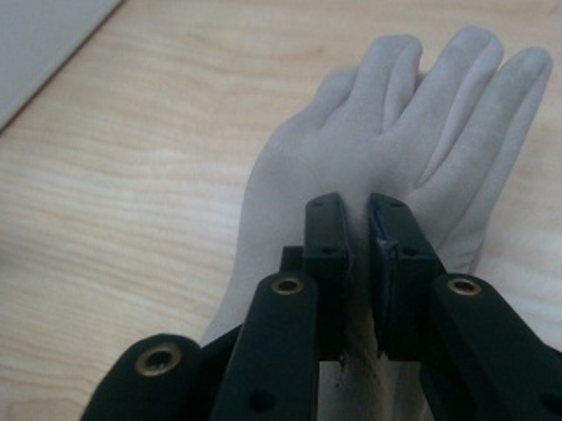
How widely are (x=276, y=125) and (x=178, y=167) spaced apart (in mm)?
57

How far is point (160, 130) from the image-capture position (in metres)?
0.223

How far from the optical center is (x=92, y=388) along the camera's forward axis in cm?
15.6

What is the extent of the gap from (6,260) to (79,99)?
0.109m

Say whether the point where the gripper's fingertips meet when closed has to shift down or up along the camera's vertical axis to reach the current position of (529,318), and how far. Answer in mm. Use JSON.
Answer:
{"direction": "down", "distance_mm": 34}

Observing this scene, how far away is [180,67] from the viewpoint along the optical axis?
24.9 centimetres

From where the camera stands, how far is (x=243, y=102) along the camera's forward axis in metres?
0.223

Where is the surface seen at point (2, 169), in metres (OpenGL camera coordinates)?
(-0.156, 0.023, -0.230)

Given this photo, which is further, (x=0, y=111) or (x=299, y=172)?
(x=0, y=111)

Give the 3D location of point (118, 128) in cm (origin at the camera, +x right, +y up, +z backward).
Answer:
(-9.4, 4.7, -23.0)

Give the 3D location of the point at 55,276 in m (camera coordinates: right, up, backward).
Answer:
(-0.104, -0.031, -0.186)

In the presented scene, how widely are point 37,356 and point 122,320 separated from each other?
3.6 cm

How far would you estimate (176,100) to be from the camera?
23.4 cm

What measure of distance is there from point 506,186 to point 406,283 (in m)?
0.123

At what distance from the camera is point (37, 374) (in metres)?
0.164

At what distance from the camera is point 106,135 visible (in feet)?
0.750

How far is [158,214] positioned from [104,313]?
0.164ft

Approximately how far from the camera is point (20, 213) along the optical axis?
210mm

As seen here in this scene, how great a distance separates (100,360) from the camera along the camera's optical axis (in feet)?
0.530

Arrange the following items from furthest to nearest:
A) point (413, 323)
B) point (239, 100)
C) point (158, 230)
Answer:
point (239, 100)
point (158, 230)
point (413, 323)

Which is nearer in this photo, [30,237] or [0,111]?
[30,237]

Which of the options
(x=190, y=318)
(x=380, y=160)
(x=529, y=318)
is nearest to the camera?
(x=380, y=160)

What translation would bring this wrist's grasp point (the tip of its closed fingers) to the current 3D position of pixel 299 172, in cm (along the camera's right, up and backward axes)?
(-1.4, 1.7, 0.4)

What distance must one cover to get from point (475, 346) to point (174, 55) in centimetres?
25.7

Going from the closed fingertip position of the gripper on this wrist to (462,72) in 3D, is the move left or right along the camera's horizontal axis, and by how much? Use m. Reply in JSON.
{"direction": "right", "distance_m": 0.040}

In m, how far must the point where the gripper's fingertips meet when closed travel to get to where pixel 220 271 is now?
0.078

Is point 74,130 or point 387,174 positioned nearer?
point 387,174
